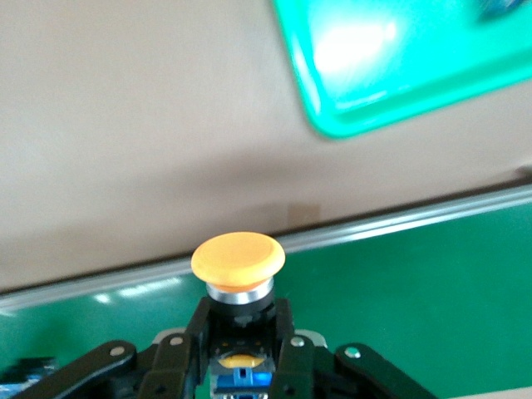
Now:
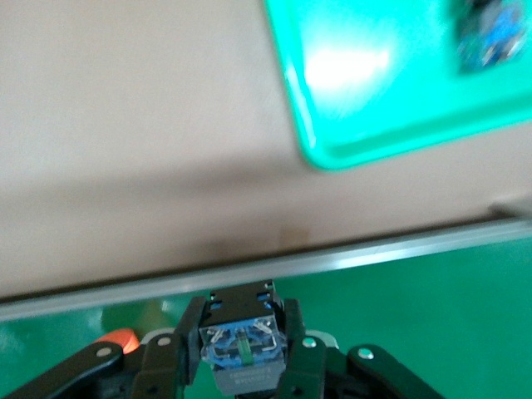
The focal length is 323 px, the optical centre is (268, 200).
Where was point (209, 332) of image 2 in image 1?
moved
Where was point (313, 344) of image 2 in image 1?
on the gripper
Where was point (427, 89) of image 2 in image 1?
[443, 44]
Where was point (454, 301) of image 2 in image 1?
[479, 272]
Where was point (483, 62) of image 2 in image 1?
[507, 3]
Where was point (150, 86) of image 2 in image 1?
[145, 61]
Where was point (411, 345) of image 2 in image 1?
[433, 320]
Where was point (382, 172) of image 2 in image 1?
[396, 139]
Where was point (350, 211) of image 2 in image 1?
[362, 183]
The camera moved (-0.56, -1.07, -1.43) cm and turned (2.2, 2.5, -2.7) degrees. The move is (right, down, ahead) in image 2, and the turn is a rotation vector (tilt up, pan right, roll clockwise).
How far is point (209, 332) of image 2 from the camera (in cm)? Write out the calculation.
In image 1: it moved, so can't triangulate
Estimated depth ≈ 13.5 cm
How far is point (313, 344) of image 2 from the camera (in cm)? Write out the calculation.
In image 1: it moves with the camera, so can't triangulate
Estimated depth ≈ 11.5 cm
